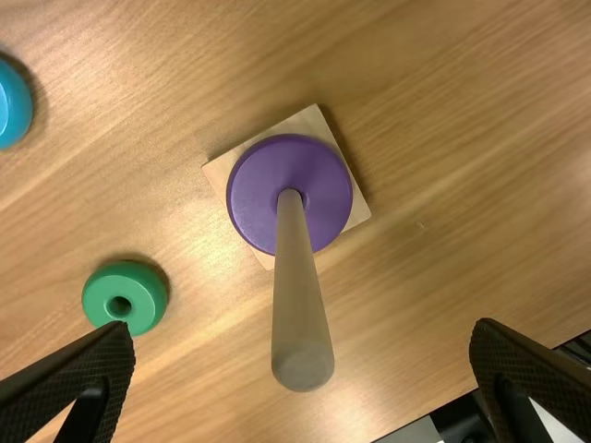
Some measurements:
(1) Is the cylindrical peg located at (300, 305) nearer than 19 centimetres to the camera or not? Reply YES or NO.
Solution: YES
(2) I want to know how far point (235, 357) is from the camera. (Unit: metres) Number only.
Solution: 0.296
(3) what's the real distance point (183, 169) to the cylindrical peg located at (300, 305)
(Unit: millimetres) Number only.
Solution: 182
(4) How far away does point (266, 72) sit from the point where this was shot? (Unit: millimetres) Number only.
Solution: 231
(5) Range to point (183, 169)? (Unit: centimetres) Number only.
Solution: 24.7
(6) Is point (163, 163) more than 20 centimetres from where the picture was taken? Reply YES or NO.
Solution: YES
